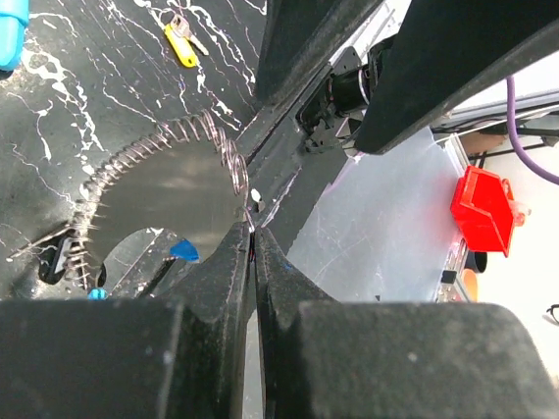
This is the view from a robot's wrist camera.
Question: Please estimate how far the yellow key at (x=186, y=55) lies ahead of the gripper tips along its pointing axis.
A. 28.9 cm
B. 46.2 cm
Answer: A. 28.9 cm

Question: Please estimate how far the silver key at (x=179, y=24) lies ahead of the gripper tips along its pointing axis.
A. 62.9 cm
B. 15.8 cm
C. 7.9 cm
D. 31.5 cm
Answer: D. 31.5 cm

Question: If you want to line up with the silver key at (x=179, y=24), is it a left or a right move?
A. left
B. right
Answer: A. left

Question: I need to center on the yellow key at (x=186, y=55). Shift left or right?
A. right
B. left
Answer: B. left

